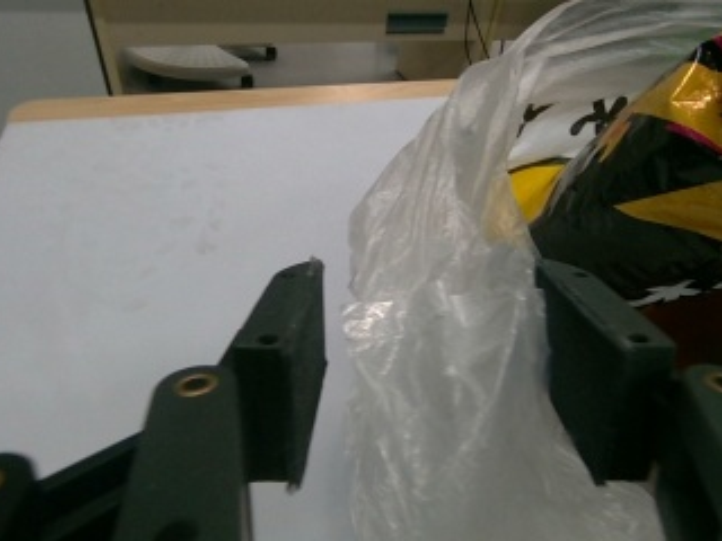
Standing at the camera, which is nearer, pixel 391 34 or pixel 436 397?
pixel 436 397

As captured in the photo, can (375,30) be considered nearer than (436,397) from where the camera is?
No

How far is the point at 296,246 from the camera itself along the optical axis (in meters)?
0.301

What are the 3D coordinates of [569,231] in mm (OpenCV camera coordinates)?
(74, -14, 170)

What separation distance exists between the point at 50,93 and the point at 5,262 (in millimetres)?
1205

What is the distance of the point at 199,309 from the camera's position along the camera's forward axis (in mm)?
256

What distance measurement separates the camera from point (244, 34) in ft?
4.464

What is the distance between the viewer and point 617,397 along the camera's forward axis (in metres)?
0.072

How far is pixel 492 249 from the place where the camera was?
0.127 metres

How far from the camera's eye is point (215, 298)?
26.3cm

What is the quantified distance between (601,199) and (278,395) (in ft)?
0.422

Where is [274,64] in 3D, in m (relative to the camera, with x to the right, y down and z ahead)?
(-0.354, -0.847, 2.017)

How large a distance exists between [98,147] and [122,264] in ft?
0.452

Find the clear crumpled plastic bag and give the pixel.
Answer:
[441, 327]

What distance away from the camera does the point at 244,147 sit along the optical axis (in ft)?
1.257

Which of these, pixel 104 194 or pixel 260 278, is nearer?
pixel 260 278

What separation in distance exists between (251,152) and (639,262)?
0.298 m

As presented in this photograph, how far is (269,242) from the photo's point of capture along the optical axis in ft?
0.989
